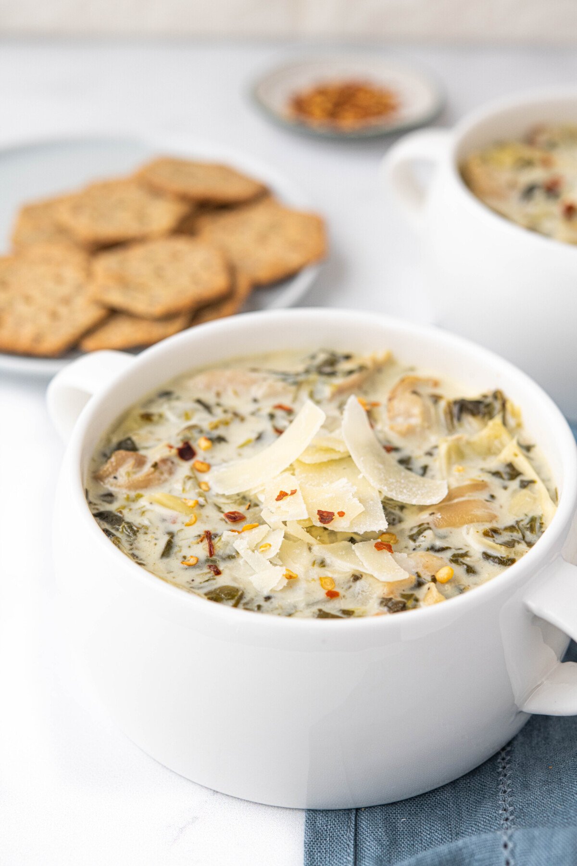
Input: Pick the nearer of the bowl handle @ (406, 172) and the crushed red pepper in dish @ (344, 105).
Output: The bowl handle
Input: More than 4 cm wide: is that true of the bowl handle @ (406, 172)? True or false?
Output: False
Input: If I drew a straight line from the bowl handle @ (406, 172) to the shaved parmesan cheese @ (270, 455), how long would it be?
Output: Approx. 17.5 cm
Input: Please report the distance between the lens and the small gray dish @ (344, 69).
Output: Approx. 66.3 cm
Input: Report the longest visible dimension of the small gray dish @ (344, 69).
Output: Approx. 8.4 cm
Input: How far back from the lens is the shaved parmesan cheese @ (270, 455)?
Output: Approx. 36.9 cm
